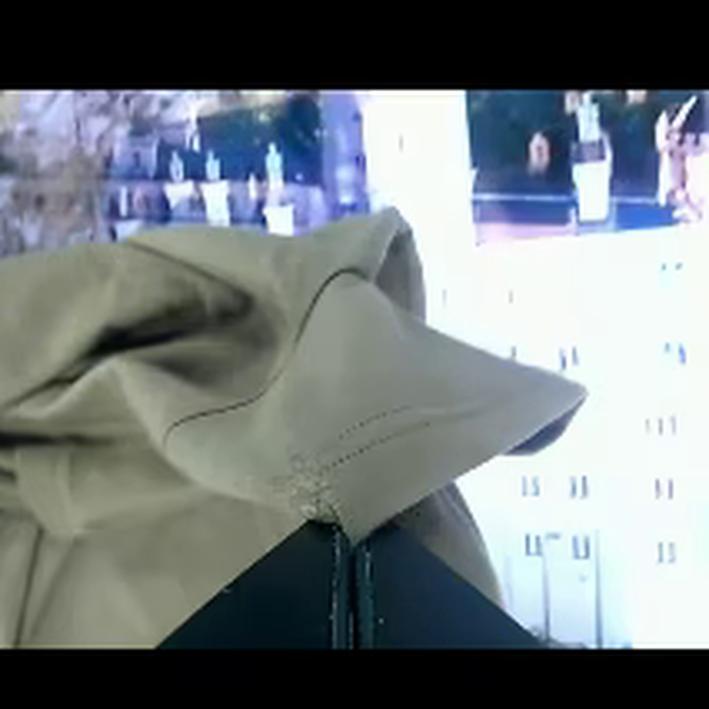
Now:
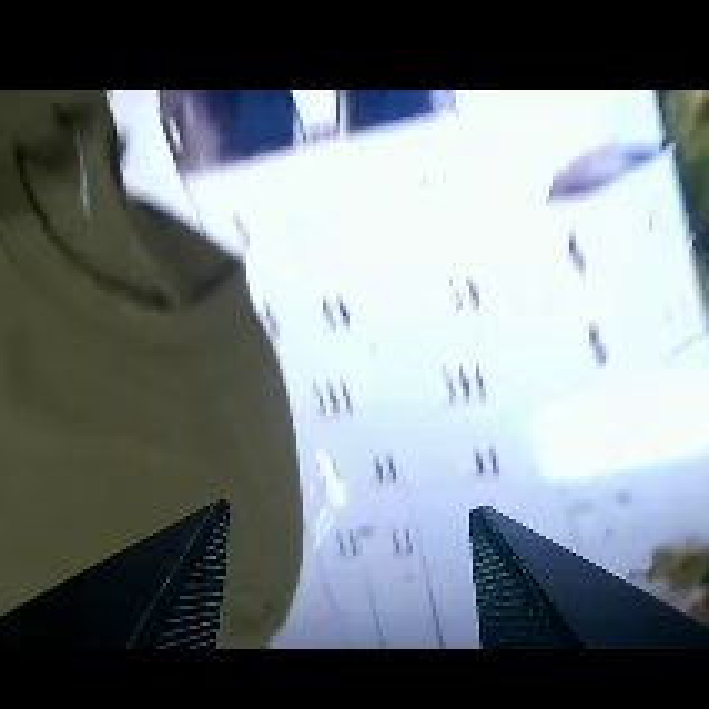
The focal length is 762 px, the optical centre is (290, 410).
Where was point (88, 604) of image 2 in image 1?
on the gripper
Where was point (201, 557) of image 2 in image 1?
on the gripper
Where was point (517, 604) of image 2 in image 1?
on the gripper
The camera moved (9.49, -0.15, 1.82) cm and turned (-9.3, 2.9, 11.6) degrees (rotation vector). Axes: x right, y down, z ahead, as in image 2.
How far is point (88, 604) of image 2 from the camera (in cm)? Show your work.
Match in image 1: it moves with the camera, so can't triangulate
Depth by eye: about 11.2 cm
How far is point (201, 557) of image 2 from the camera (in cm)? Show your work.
Match in image 1: it moves with the camera, so can't triangulate
Depth by eye: about 14.2 cm
